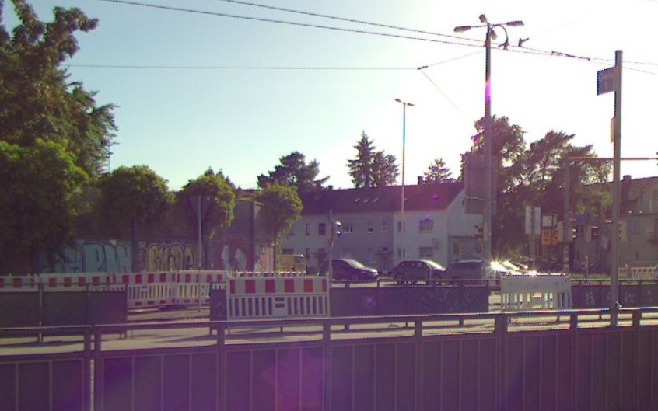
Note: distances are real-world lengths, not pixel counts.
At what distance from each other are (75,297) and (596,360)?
9.84 meters

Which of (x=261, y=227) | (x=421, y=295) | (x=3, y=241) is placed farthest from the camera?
(x=261, y=227)

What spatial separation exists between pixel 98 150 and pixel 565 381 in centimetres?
5082

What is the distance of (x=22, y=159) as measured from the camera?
2168cm

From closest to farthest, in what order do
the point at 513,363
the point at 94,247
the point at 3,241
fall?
the point at 513,363 < the point at 3,241 < the point at 94,247

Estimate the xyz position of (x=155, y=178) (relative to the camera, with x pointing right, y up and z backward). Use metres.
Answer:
(-5.31, 0.78, -24.32)

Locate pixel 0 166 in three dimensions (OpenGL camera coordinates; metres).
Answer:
(-8.95, 0.98, -21.97)

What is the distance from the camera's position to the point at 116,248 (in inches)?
943

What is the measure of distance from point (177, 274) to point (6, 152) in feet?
18.5

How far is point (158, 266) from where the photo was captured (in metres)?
22.6

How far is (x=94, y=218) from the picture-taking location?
23665 millimetres

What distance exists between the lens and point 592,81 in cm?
639

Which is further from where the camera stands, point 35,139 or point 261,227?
point 261,227

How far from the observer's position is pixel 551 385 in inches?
228

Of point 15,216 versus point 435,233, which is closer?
point 15,216

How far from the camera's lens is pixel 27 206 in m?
22.2

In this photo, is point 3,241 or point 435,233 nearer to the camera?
point 3,241

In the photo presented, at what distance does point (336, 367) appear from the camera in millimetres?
4911

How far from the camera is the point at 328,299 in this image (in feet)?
50.5

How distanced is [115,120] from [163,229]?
31.0 m

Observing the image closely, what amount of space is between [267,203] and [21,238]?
11113mm

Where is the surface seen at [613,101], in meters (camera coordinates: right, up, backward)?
(2.34, 0.82, -6.19)

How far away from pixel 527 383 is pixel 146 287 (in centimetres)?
2012
